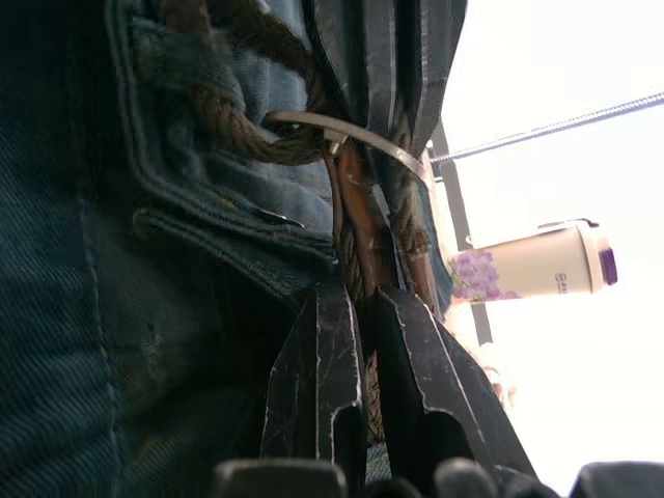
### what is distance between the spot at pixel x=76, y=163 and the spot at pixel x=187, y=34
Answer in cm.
Close to 3.9 cm.

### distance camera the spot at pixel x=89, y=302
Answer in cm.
8.2 cm from the camera.

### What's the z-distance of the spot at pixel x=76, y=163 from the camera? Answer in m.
I'd say 0.087 m.

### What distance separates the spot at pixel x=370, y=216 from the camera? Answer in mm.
Approximately 99 mm.

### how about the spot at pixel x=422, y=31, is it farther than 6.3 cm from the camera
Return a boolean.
True

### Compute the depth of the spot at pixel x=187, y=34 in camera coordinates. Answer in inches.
That's 3.7 in.

